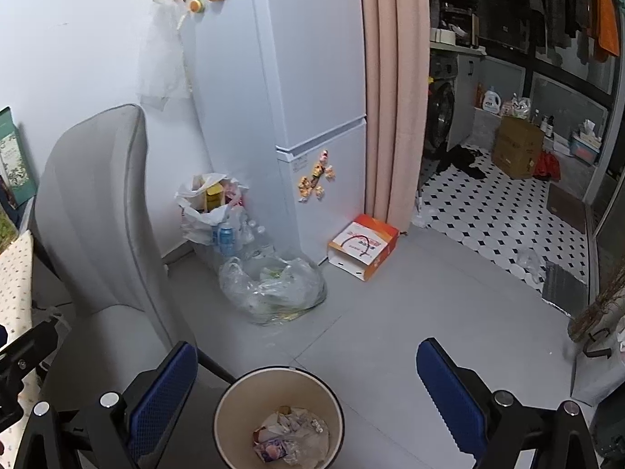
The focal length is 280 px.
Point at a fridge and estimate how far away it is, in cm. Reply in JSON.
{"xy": [273, 54], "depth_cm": 57.7}
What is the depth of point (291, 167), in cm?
83.1
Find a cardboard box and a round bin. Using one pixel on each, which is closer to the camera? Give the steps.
Cardboard box: pixel (367, 242), depth ≈ 117.6 cm
Round bin: pixel (260, 391), depth ≈ 56.5 cm
Depths: 56.5 < 117.6
Closer: round bin
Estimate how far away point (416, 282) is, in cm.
113.6
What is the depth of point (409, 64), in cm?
73.1
